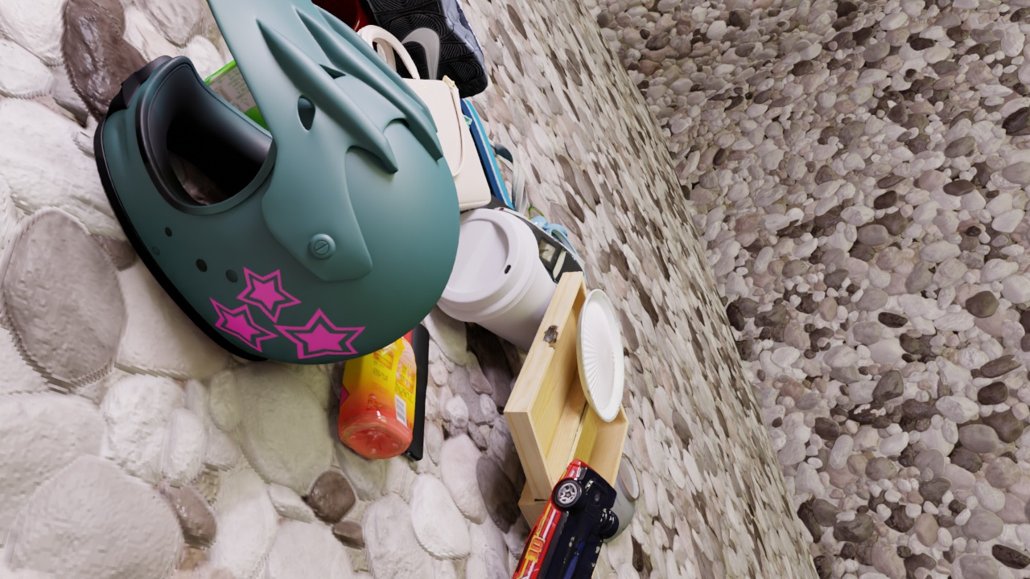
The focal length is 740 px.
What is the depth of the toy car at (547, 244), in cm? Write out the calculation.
Edges: (496, 198), (564, 272)
Actual span across the line of sight: about 13.1 cm
Span in pixels = sqrt((564 - 496)^2 + (272 - 198)^2) = 100 px
Distance from the camera = focal length * actual span / span in pixels = 740 * 13.1 / 100 = 96.9 cm
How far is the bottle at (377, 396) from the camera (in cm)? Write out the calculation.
Edges: (395, 340), (388, 459)
Actual span across the line of sight: about 10.2 cm
Span in pixels = sqrt((395 - 388)^2 + (459 - 340)^2) = 119 px
Distance from the camera = focal length * actual span / span in pixels = 740 * 10.2 / 119 = 63.4 cm
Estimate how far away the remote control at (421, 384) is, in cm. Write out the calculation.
Edges: (420, 323), (415, 461)
Actual span across the line of sight: about 13.0 cm
Span in pixels = sqrt((420 - 415)^2 + (461 - 323)^2) = 138 px
Distance from the camera = focal length * actual span / span in pixels = 740 * 13.0 / 138 = 69.7 cm
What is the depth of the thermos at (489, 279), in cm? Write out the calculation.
Edges: (513, 214), (465, 322)
Actual span across the line of sight: about 14.1 cm
Span in pixels = sqrt((513 - 465)^2 + (322 - 214)^2) = 118 px
Distance from the camera = focal length * actual span / span in pixels = 740 * 14.1 / 118 = 88.4 cm
